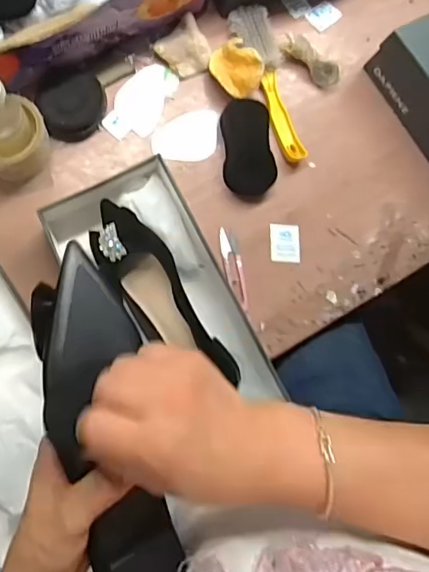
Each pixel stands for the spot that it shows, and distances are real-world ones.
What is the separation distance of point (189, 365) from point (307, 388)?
0.354 meters

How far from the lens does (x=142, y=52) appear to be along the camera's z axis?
640 mm

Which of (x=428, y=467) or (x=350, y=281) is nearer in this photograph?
(x=428, y=467)

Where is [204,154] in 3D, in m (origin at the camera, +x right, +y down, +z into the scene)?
(-0.013, -0.178, 0.658)

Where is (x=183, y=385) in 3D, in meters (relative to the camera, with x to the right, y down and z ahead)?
(-0.022, 0.054, 0.330)

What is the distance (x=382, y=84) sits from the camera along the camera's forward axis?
0.681m

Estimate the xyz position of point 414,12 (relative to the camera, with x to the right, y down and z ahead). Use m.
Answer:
(0.296, -0.401, 0.709)

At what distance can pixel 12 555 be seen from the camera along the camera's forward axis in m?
0.371

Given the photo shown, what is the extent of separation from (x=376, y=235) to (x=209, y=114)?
10.39 inches

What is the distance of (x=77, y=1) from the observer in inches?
18.97

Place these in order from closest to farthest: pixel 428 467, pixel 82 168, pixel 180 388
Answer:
pixel 180 388, pixel 428 467, pixel 82 168

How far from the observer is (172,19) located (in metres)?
0.624

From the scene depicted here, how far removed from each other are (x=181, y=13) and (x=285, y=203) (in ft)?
0.966

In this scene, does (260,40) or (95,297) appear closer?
(95,297)

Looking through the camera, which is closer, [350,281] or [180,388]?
[180,388]

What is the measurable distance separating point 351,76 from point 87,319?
539 mm

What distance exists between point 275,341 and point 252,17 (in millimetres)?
425

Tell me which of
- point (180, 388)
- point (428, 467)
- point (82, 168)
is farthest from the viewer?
point (82, 168)

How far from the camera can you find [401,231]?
69.1cm

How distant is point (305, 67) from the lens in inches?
26.90

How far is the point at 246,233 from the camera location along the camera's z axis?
0.659m

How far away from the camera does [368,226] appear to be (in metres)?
0.691

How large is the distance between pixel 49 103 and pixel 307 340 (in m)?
0.443
